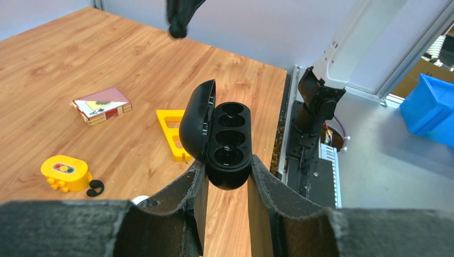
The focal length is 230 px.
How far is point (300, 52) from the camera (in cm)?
74.4
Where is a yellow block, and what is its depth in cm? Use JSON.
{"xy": [67, 174], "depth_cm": 33.5}
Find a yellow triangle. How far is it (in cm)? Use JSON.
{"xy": [167, 115], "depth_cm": 48.4}
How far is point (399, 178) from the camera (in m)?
0.517
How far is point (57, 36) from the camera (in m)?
0.621
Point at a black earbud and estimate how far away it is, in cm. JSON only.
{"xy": [95, 184], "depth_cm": 35.6}
